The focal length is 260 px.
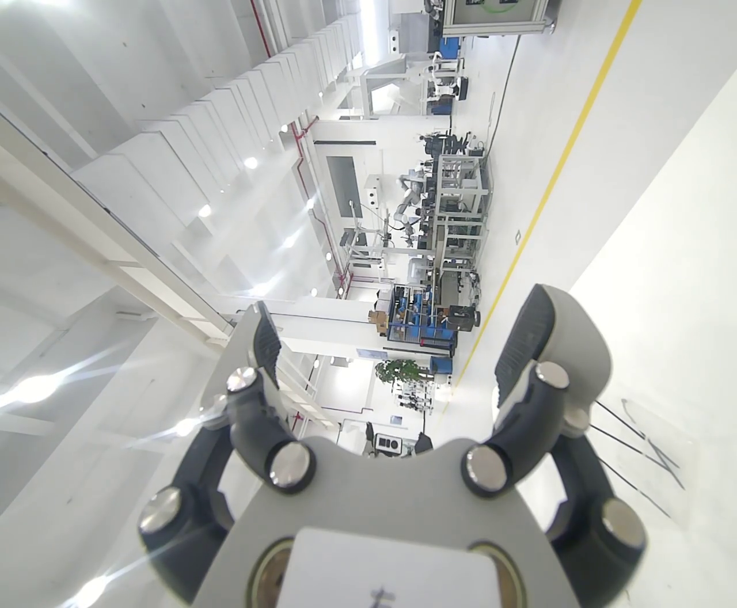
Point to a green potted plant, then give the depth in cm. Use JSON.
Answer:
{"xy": [397, 371], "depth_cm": 602.8}

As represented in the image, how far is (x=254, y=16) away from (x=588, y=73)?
6889 mm

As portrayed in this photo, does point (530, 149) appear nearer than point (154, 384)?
Yes

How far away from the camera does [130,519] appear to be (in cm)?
459.7

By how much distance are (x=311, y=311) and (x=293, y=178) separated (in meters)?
3.67

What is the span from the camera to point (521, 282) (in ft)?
8.22

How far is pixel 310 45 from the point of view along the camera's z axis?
5.78 metres

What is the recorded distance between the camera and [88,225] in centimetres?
339.9

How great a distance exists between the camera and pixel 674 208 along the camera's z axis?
0.27m

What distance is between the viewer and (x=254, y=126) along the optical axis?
5.06 meters

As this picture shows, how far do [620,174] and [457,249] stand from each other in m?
3.41

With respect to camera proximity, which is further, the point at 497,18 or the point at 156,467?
the point at 156,467

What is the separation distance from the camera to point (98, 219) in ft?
11.10

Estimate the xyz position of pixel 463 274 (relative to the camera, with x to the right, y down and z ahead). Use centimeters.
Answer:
(139.8, -18.3, 494.4)

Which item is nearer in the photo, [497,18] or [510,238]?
[497,18]

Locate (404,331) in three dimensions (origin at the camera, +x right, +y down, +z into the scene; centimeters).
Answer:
(30.7, 104.3, 572.1)

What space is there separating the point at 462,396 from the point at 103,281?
6.43 meters

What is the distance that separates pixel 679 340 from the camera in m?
0.26
